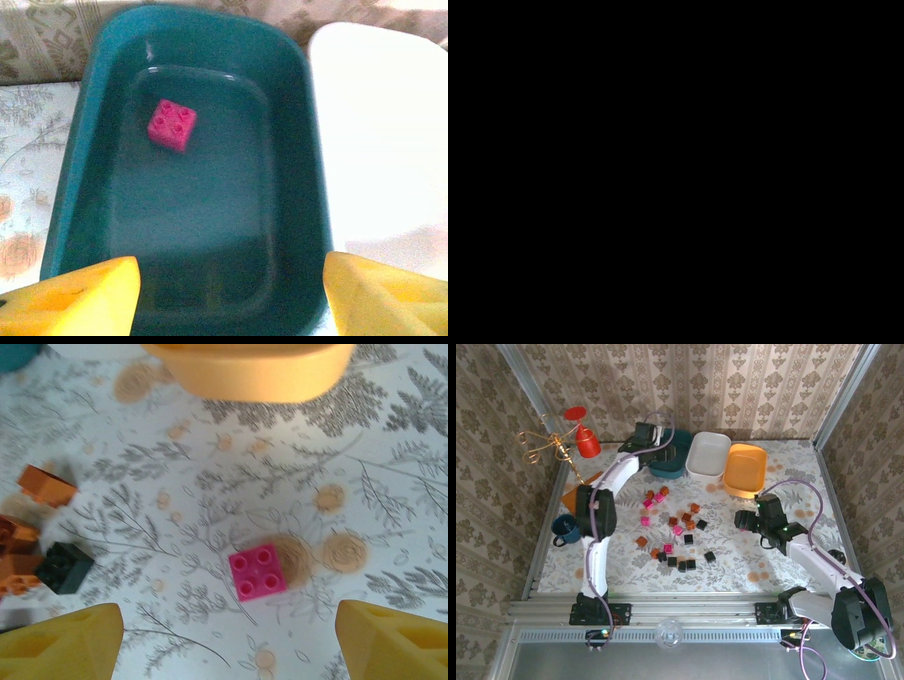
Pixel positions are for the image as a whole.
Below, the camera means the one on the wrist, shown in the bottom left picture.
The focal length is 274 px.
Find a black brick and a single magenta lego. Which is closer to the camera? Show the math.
Black brick: at (63, 566), depth: about 20.8 cm
Single magenta lego: at (257, 571), depth: about 17.6 cm
Depths: 17.6 < 20.8
Closer: single magenta lego
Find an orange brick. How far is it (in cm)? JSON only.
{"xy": [47, 485], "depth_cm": 22.4}
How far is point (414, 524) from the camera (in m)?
0.176
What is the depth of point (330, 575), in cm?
18.2
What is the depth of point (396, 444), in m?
0.191
